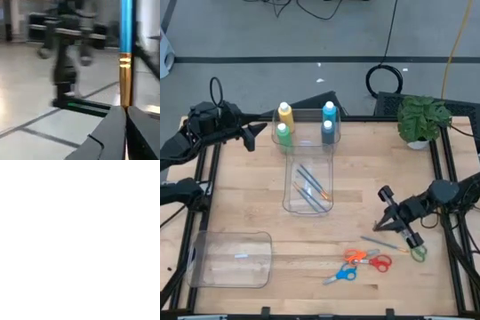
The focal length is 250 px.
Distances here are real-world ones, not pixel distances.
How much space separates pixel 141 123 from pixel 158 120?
63.6 centimetres

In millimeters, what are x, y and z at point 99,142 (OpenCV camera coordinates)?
(6, 18, 71)

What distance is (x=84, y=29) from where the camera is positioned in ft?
1.85

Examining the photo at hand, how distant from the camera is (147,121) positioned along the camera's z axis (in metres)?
0.09

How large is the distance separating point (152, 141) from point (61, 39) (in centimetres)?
53.6

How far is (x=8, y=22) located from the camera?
5.83 metres

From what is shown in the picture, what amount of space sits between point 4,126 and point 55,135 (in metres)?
0.60

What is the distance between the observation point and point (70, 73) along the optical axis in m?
0.79

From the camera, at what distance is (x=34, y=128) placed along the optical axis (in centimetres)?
270.7

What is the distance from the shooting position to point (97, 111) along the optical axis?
0.79m

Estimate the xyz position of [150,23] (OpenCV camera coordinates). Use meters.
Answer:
(1.487, -1.193, 5.030)

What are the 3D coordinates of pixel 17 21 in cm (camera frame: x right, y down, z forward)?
(-144.6, -135.7, 580.4)

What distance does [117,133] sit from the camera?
7.7 centimetres

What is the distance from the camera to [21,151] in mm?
2233

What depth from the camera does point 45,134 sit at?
255.4 centimetres

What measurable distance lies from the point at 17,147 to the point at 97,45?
196.4cm

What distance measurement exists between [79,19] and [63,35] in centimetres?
5.3
